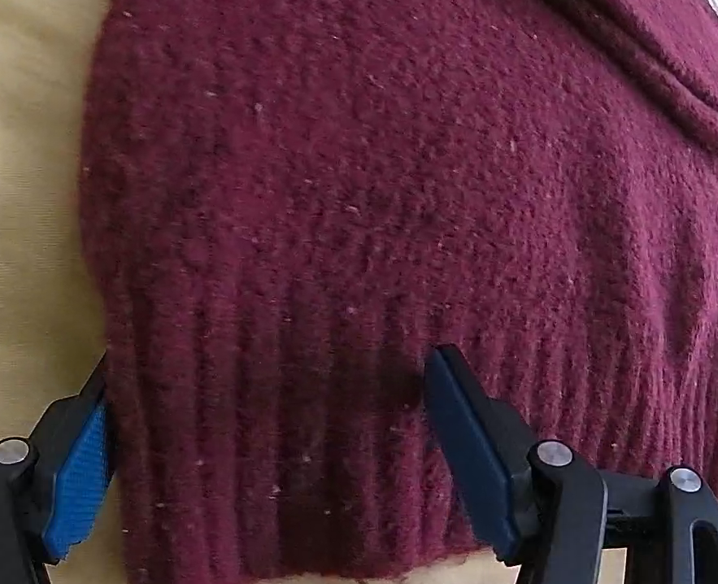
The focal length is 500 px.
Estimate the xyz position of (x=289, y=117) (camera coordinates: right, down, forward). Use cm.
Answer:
(-1.6, -4.1, 11.2)

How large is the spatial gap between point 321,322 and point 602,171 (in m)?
0.128

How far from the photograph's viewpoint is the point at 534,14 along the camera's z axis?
0.174 m

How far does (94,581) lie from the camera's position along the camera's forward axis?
0.305 ft

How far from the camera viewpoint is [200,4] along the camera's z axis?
0.104 metres

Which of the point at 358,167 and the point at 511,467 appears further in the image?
the point at 358,167

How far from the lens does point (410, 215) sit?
0.420 feet

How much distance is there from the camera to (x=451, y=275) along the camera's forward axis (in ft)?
0.435

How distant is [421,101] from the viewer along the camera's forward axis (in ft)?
0.440

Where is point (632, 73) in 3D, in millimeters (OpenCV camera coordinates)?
(137, -97, 199)

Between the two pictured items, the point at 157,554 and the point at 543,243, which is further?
the point at 543,243

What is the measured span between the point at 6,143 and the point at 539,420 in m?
0.165

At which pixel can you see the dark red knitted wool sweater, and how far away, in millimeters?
(400, 95), 131 millimeters

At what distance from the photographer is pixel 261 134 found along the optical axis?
108mm

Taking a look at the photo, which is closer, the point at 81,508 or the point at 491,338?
the point at 81,508

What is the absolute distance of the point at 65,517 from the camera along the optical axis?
65mm

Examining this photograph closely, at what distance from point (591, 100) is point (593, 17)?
4.6 cm

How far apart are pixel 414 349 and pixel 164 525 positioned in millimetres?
72
